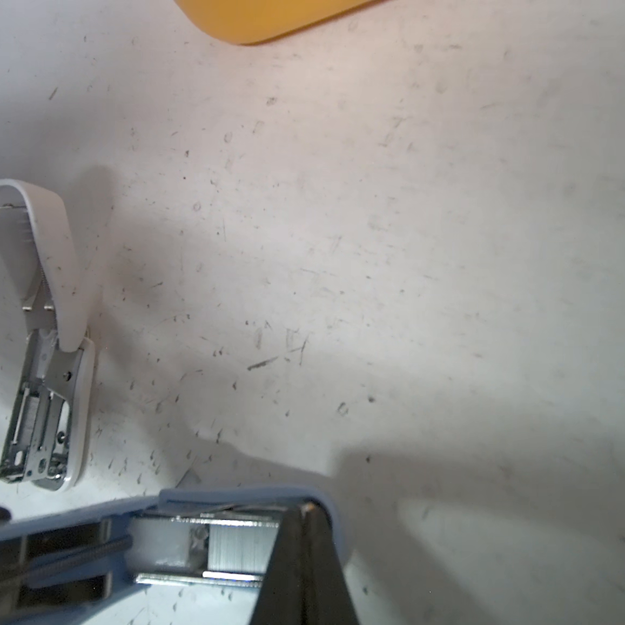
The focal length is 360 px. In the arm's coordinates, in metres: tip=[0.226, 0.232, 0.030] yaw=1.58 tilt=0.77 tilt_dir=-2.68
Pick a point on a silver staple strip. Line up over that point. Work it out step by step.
Silver staple strip: at (234, 542)
Spot straight below the gripper: (322, 509)
Offset right in the picture ~ -0.019 m
Offset up in the picture ~ -0.006 m
Picture right, in the arm's axes = (cos(yaw), sin(yaw)) = (cos(1.58), sin(1.58)) = (-0.009, 1.000)
Picture up, in the arm's axes = (-sin(yaw), cos(yaw)) = (-1.000, -0.009)
Move = offset right * picture right + offset up * picture up = -0.019 * (-0.009, 1.000) + (-0.006) * (-1.000, -0.009) = (0.006, -0.019) m
New position = tip + move = (0.226, 0.232) + (0.006, -0.019) = (0.232, 0.213) m
Distance to move = sqrt(0.006**2 + (-0.019)**2) = 0.01992 m
Lined up already (within 0.02 m)? 0.01992 < 0.02, so yes
